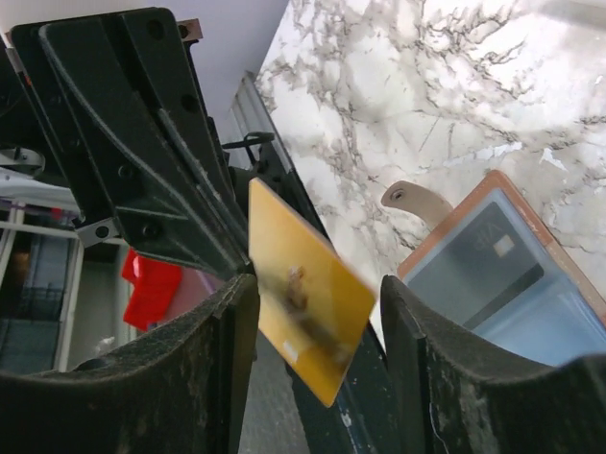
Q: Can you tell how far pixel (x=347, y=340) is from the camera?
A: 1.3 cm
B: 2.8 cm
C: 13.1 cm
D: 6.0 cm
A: C
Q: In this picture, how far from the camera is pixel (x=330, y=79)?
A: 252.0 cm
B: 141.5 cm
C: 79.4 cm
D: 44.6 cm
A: D
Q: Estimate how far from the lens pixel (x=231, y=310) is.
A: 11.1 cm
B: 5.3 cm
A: A
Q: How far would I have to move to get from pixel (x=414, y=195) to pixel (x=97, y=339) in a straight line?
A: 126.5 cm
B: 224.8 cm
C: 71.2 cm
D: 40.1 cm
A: B
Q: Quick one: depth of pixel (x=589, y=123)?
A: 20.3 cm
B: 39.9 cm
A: A
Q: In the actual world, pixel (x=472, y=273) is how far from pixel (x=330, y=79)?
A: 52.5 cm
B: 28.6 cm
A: B
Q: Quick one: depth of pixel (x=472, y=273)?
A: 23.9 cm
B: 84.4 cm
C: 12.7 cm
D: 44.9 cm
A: A
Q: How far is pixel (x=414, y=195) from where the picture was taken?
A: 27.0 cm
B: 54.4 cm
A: A
